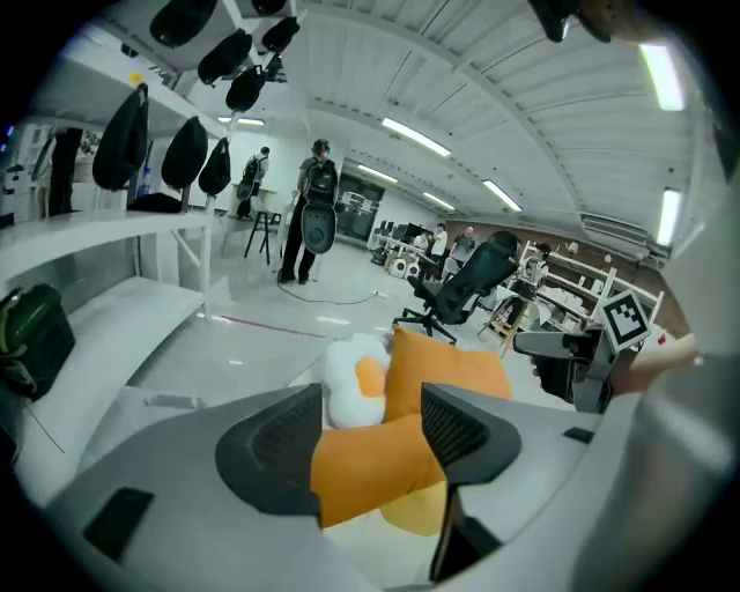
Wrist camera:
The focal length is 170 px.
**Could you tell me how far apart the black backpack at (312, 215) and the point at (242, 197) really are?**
About 2.99 m, straight-line.

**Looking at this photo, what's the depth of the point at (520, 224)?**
Looks like 3.65 m.

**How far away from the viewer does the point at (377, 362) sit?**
About 0.53 m.

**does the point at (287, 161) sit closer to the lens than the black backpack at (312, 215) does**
no

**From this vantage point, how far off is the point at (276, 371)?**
Looks like 0.75 m.

